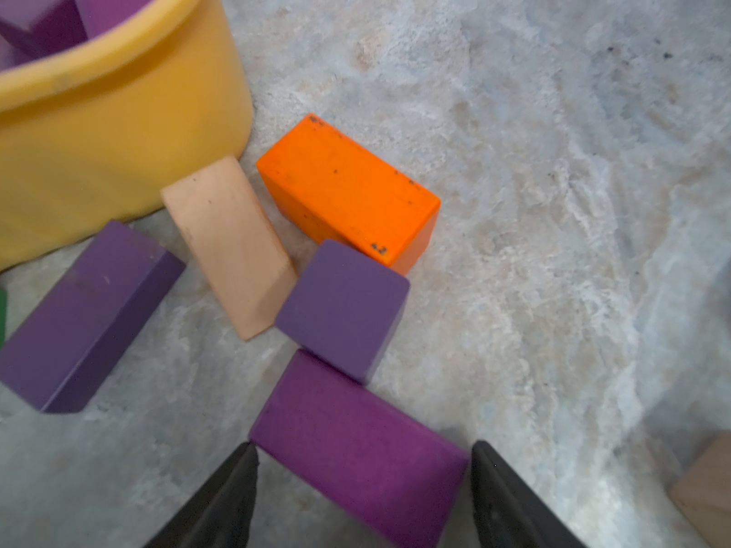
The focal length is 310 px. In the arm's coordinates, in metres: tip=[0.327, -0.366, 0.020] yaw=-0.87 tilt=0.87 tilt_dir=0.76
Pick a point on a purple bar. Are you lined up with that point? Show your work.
Purple bar: pixel (356, 469)
Where the gripper would land if lowered straight down: (366, 451)
Gap right in the picture ≈ -0.003 m
Gap up in the picture ≈ -0.003 m
Picture right, in the arm's axes = (cos(yaw), sin(yaw)) = (cos(-0.87), sin(-0.87)) = (0.645, -0.764)
Picture up, in the arm's axes = (-sin(yaw), cos(yaw)) = (0.764, 0.645)
Move = gap right × picture right + gap up × picture up = -0.003 × (0.645, -0.764) + (-0.003) × (0.764, 0.645) = (-0.004, 0.000) m
Goal = tip + move = (0.327, -0.366) + (-0.004, 0.000) = (0.323, -0.366) m
Distance to move = √((-0.004)² + 0.000²) = 0.004 m
Lined up (within 0.02 m)? 0.004 < 0.02, so yes
